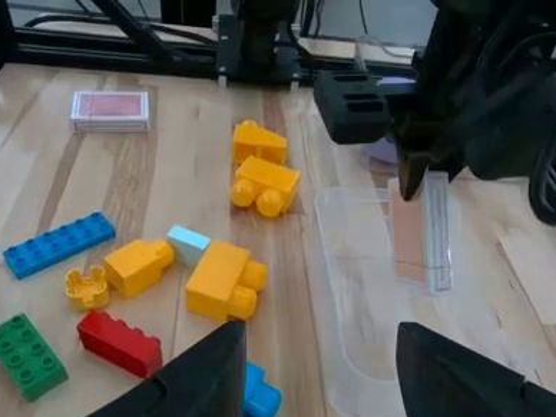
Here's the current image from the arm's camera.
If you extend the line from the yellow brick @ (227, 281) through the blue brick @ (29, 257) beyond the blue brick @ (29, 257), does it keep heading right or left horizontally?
Left.
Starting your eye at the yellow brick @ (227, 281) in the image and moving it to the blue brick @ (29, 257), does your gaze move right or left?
Left.
